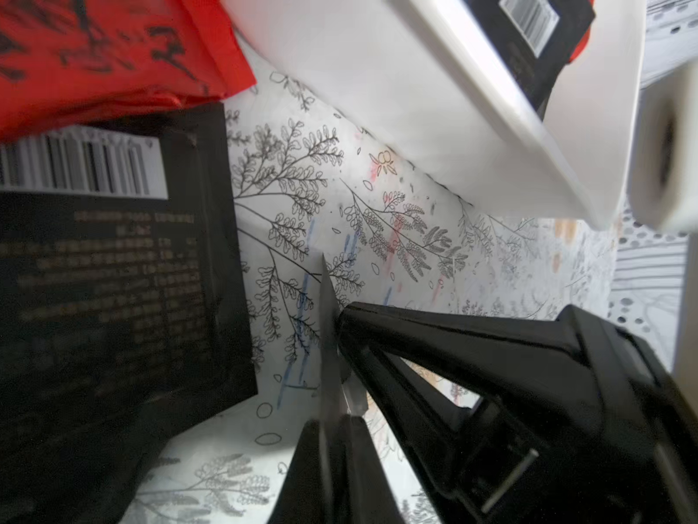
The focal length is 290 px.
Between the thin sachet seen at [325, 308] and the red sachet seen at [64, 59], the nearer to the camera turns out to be the red sachet.
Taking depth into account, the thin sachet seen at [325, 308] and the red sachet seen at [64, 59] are 4 inches apart.
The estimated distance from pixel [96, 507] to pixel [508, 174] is 6 inches.
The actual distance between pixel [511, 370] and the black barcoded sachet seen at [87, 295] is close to 4 inches.
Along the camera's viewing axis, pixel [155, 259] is 3 inches out.
